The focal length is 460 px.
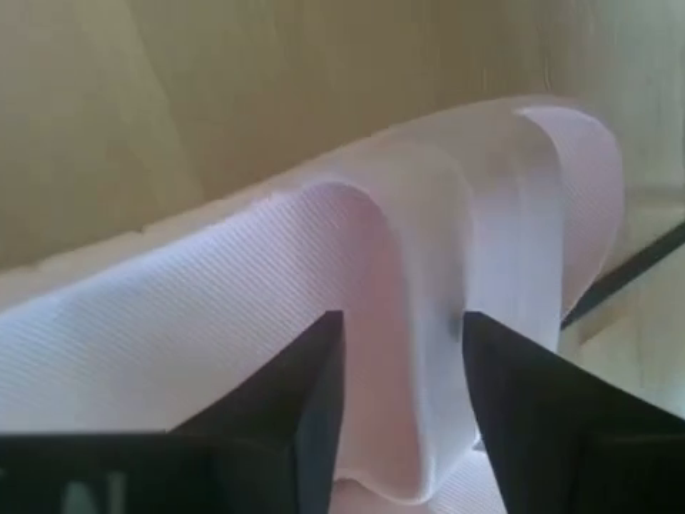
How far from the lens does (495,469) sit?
87 millimetres

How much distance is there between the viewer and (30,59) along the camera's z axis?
0.122m

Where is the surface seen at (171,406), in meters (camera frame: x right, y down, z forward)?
(-0.043, 0.038, 0.120)

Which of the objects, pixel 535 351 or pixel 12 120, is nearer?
pixel 535 351

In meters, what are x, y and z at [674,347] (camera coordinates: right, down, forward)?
(0.200, 0.055, 0.264)

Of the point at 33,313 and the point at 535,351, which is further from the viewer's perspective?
the point at 33,313

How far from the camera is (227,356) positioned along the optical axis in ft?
0.399

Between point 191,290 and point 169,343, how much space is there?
0.047 feet

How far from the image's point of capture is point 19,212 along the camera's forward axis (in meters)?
0.127

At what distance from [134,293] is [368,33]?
0.360 ft

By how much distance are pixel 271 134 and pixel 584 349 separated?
0.189m

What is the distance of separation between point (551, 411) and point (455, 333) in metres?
0.048

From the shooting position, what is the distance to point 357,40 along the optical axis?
153mm

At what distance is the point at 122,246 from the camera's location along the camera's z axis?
0.379ft

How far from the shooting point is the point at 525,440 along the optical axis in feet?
0.238

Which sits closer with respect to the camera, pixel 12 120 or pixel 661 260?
pixel 12 120

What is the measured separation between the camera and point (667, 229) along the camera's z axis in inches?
9.45
